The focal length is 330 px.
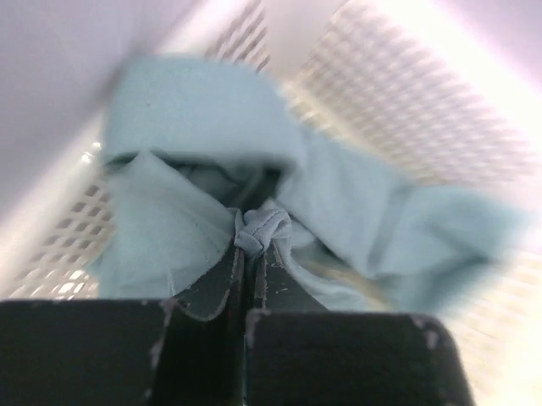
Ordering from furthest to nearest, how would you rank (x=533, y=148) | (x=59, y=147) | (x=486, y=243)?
(x=486, y=243)
(x=533, y=148)
(x=59, y=147)

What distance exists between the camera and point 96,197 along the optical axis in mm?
172

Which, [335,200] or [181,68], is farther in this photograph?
[335,200]

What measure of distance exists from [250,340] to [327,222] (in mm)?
190

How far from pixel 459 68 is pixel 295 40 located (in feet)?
0.36

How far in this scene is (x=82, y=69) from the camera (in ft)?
0.43

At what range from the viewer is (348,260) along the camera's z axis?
0.738ft

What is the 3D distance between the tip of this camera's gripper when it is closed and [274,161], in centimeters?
4.9

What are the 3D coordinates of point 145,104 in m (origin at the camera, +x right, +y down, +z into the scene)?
(-0.057, -0.046, 0.150)

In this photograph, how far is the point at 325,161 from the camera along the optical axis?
22.7 centimetres

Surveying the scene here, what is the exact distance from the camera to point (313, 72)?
262 mm

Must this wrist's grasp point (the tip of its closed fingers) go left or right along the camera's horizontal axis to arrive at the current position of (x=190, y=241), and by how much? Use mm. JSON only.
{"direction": "left", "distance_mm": 29}

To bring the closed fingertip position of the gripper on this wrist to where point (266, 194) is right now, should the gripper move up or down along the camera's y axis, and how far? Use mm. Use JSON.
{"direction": "up", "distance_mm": 23}

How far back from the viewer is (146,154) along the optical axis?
147 mm

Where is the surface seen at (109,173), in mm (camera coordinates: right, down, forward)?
(-76, -15, 157)

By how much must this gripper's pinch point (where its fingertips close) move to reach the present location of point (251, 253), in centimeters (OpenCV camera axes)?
(-0.1, 0.0, -2.8)

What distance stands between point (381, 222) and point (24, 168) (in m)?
0.21

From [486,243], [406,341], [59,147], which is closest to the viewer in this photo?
[406,341]

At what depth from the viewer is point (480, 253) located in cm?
23.4

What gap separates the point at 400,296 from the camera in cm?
24.2

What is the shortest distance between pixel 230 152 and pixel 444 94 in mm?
144

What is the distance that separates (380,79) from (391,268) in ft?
0.43

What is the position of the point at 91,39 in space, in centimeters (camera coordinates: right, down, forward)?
(-6.8, -6.3, 12.5)

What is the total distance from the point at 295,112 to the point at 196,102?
132mm

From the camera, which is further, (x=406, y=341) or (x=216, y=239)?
(x=216, y=239)

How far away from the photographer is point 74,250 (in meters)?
0.18

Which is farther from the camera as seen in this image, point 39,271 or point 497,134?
point 497,134
